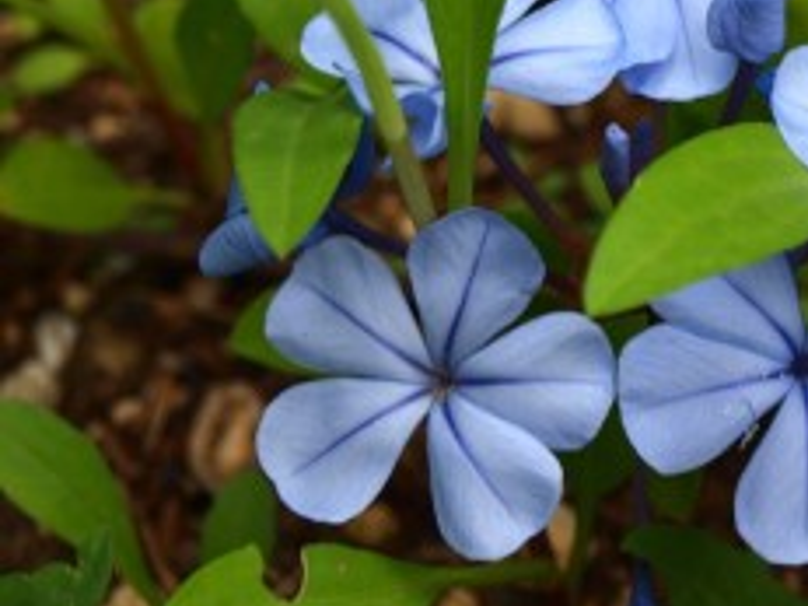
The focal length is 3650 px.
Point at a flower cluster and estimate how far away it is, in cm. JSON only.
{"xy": [718, 331], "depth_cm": 33.0}
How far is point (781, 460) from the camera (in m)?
0.332
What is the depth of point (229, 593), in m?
0.339
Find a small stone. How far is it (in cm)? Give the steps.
Position in the image: (225, 432)
Endpoints: (208, 488), (243, 380)
Span in the image = sqrt((243 - 208)**2 + (488 - 380)**2) = 114 px
True span ~ 1.3 cm
Distance from the camera = focal length * true span / span in the image = 3650 * 1.3 / 114 = 41.6 cm
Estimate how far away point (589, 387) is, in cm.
32.7
